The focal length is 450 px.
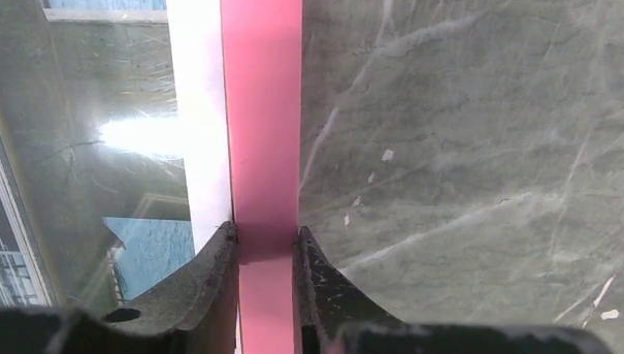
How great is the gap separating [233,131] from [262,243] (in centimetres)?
3.2

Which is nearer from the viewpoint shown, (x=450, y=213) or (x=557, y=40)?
(x=557, y=40)

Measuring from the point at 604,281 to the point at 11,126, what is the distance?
0.736 feet

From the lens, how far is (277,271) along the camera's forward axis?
100mm

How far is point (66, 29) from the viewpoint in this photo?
0.387 ft

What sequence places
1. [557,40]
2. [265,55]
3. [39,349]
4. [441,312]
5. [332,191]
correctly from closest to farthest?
[39,349], [265,55], [557,40], [332,191], [441,312]

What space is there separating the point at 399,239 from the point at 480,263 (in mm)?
35

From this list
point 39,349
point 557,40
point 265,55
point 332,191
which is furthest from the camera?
point 332,191

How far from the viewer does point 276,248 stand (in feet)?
0.383

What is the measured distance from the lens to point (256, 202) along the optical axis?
5.28 inches

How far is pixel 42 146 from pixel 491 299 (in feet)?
0.584

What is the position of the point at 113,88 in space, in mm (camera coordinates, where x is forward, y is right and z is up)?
(126, -57, 26)

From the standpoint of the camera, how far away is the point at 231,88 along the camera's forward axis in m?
0.117

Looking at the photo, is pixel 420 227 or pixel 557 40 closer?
pixel 557 40

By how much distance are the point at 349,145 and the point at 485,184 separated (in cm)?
5.1

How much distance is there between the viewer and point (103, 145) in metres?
0.135

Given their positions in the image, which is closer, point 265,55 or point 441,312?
point 265,55

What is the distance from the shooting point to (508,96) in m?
0.143

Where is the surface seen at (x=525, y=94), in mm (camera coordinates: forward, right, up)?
(143, 67, 26)

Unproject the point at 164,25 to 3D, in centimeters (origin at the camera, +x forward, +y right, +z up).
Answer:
(11.8, -4.0, 4.1)

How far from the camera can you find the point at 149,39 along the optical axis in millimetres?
120

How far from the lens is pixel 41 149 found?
0.445ft

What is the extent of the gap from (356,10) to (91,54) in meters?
0.076
